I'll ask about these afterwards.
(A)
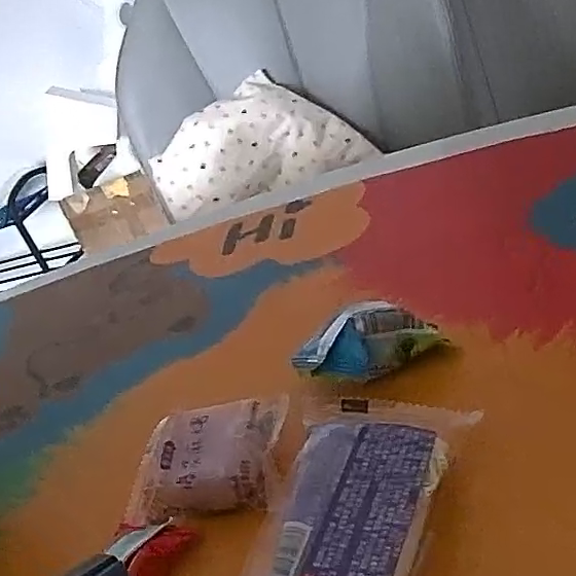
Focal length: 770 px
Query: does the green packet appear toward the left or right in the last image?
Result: right
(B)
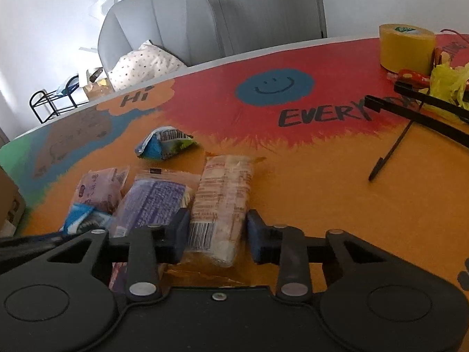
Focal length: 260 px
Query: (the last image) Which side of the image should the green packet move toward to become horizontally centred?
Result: right
